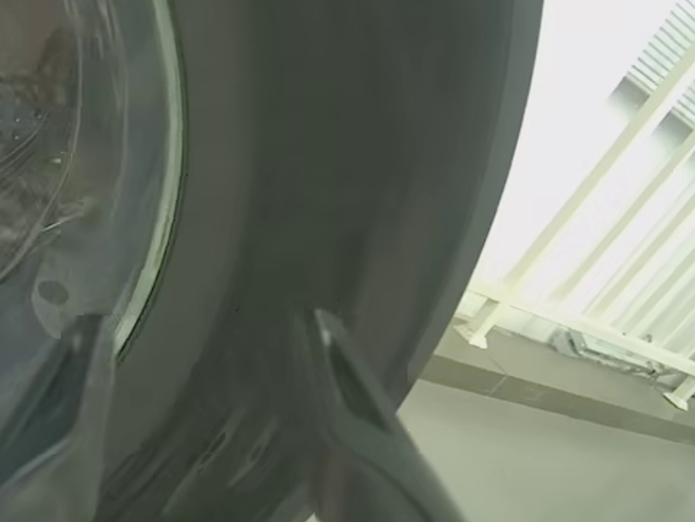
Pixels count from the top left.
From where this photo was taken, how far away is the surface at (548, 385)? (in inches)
around 74 inches
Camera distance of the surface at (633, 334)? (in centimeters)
around 206 centimeters
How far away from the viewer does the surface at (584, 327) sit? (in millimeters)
around 1961 millimeters
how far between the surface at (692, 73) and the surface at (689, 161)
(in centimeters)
around 23 centimeters
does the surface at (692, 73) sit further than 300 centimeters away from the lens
nope
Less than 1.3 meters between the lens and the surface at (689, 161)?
nope
